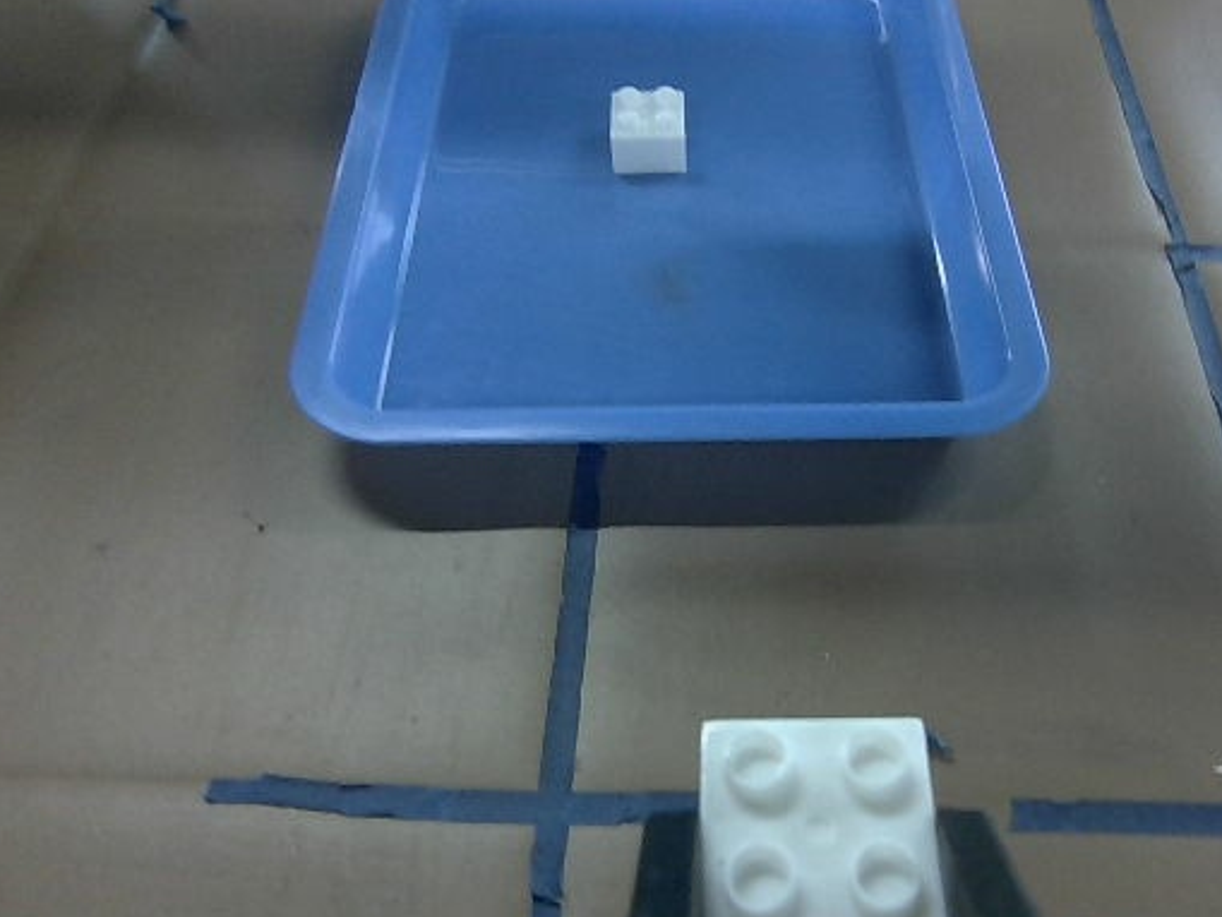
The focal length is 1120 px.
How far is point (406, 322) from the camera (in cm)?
43.6
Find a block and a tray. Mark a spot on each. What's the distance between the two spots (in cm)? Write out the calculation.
Block: pixel (817, 841), depth ~ 14.5 cm
Tray: pixel (822, 286), depth ~ 45.4 cm
Offset in the image plane ~ 12.8 cm
Depth offset = 45.4 - 14.5 = 30.9 cm
Distance = sqrt(offset in the image plane**2 + depth offset**2) = sqrt(12.8**2 + 30.9**2) = 33.4 cm
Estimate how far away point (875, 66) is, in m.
0.544
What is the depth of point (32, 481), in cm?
39.0
